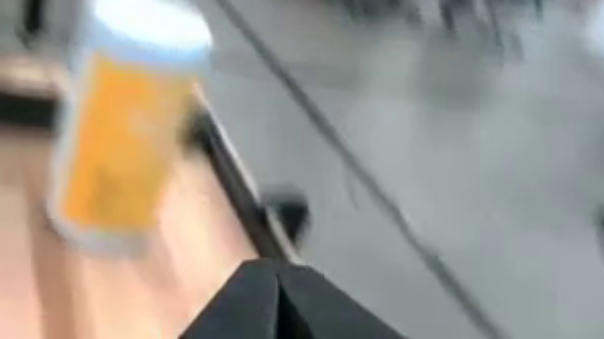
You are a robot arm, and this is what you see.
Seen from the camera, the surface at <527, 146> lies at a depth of 13.0 ft.
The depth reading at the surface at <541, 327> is 8.0 ft.
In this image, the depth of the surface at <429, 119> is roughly 12.5 ft.
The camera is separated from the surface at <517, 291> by 8.5 ft.
